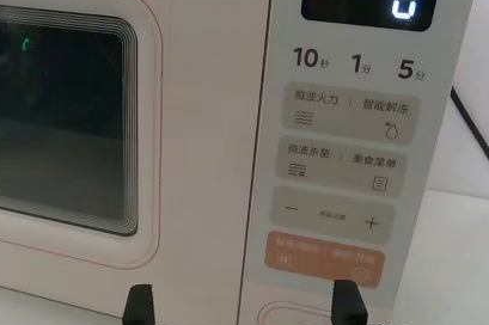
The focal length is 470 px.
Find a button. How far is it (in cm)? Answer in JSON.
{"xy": [368, 115], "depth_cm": 20.7}
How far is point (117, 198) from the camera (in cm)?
26.5
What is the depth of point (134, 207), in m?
0.264
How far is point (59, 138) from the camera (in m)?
0.263
